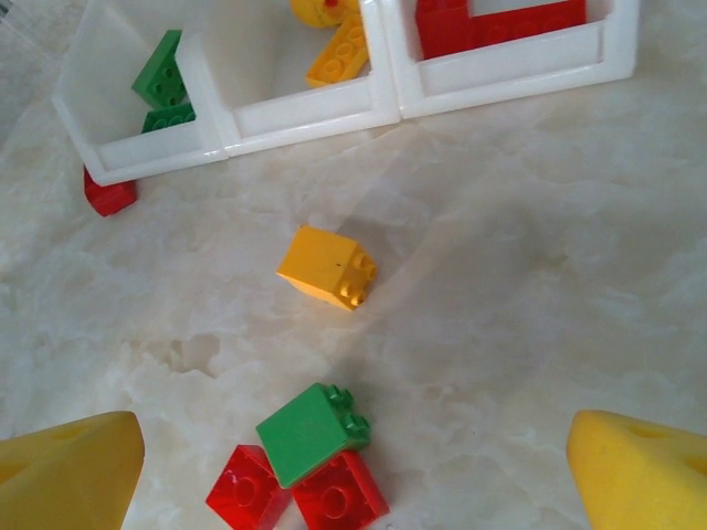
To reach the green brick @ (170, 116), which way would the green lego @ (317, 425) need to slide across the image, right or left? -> Left
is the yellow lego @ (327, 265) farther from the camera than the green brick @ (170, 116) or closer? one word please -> Closer
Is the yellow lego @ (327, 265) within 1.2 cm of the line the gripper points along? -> No
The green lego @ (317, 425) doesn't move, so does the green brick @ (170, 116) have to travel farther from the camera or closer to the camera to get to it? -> Closer
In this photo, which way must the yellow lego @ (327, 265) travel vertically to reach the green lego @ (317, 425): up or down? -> Down
